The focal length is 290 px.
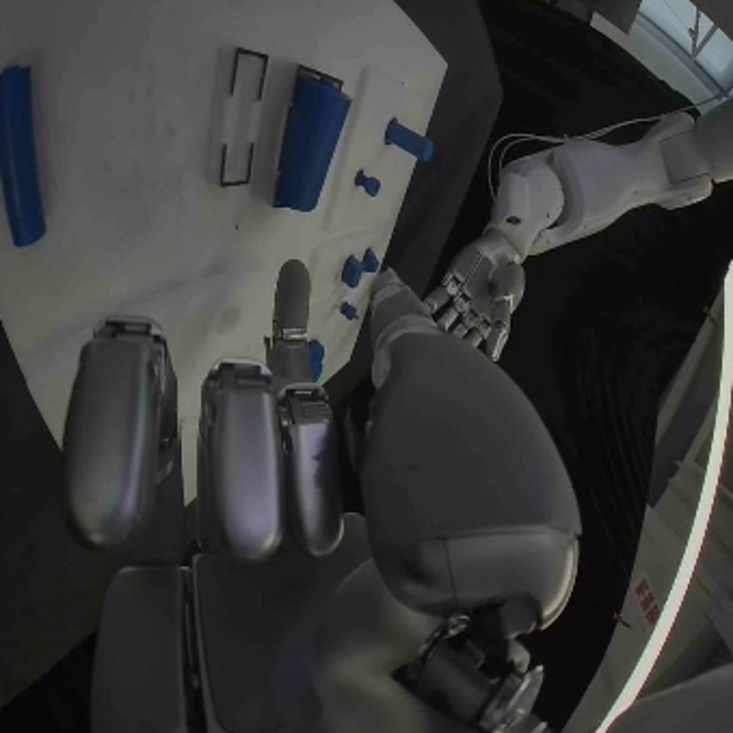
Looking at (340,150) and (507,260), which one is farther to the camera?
(507,260)

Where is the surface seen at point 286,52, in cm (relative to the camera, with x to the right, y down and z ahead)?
(-4.1, -13.9, 11.9)

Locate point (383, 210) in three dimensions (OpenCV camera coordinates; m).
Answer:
(0.021, -0.141, 0.311)

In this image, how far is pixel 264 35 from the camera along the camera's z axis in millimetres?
104

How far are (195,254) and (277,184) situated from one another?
58 millimetres

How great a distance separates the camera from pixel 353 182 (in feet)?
0.761

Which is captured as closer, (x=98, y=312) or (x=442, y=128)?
(x=98, y=312)

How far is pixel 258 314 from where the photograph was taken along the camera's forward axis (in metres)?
0.213

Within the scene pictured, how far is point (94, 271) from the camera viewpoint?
9.3 cm

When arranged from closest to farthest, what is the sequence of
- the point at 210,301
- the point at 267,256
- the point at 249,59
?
the point at 249,59 → the point at 210,301 → the point at 267,256

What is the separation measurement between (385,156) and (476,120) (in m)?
0.338

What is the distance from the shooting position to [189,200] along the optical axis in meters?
0.123

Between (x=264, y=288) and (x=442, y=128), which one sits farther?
(x=442, y=128)

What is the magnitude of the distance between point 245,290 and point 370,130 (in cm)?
14.8

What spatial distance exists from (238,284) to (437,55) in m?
0.286

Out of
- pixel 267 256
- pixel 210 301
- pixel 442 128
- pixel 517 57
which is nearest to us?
pixel 210 301

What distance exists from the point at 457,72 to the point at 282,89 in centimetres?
30.8

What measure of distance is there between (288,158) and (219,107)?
0.147 feet

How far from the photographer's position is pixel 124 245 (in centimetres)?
10.2

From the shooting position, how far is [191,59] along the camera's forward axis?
0.084m

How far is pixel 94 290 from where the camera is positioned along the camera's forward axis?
0.097 meters

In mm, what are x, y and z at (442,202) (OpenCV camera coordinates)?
(145, -244, 501)

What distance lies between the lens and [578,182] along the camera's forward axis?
0.341m
